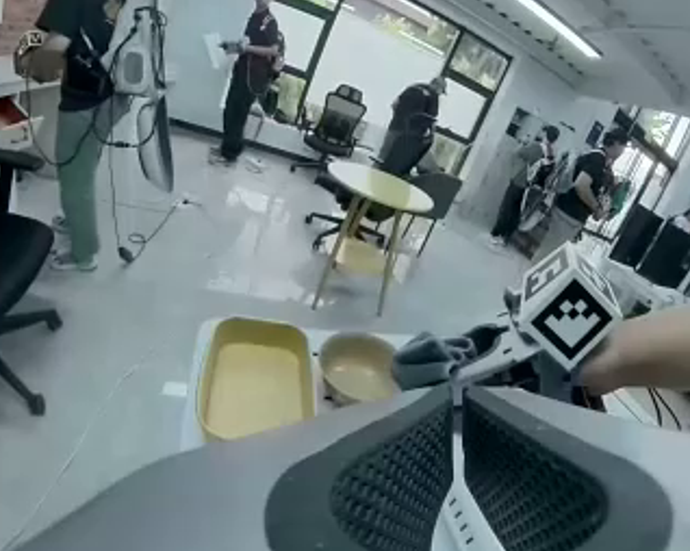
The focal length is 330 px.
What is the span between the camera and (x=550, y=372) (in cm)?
23.8

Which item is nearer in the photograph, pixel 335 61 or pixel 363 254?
pixel 363 254

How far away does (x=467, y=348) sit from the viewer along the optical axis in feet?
1.045

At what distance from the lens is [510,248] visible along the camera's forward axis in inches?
161.35

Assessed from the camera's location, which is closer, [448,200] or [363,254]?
[363,254]

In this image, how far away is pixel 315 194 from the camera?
3539 mm

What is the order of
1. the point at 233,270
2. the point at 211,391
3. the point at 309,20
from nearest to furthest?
the point at 211,391 < the point at 233,270 < the point at 309,20

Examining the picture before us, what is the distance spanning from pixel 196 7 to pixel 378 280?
386.6cm

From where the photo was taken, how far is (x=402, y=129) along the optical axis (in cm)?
209.9

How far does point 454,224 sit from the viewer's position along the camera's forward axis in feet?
13.980

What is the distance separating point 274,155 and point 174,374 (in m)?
3.549

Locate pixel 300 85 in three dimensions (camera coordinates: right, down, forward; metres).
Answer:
(-0.721, -2.502, 4.119)

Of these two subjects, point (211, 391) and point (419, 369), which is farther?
point (211, 391)

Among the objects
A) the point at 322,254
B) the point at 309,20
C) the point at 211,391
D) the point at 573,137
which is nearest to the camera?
the point at 211,391

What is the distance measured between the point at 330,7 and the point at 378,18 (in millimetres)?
657

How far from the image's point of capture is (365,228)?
9.057ft

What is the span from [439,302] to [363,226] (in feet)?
2.929

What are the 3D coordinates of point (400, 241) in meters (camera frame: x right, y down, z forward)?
(0.525, -0.323, 3.155)

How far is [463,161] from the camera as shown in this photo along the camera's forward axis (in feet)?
15.947

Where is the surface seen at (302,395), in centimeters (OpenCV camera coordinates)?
(-5.5, 14.7, 41.3)

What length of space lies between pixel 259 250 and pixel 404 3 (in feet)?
12.786

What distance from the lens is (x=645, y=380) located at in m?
0.210

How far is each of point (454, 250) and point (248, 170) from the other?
2.389m
